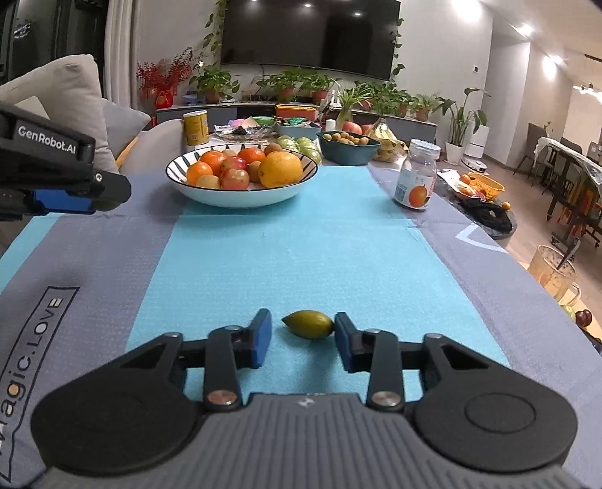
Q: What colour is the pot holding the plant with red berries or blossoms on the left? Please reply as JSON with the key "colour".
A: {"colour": "red"}
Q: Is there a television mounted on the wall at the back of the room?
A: Yes, a large dark television is on the back wall.
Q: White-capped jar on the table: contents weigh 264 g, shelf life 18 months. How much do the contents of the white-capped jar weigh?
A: 264 g
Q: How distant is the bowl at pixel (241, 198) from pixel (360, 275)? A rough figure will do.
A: about 13 cm
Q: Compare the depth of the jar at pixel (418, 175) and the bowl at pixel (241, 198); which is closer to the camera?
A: the bowl
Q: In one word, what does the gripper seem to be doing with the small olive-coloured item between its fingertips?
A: Grasping
